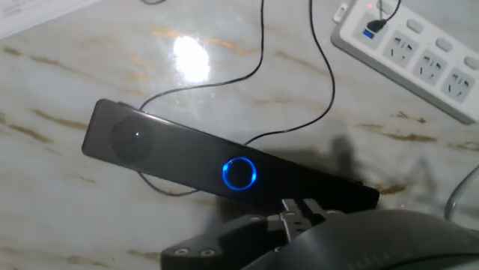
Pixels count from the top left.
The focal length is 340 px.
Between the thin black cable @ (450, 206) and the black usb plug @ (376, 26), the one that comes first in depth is the black usb plug.
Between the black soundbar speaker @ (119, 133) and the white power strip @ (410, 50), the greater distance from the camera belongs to the white power strip.
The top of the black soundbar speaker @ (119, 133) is 2.4in above the tabletop.
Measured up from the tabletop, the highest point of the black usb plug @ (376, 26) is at 1.9in.
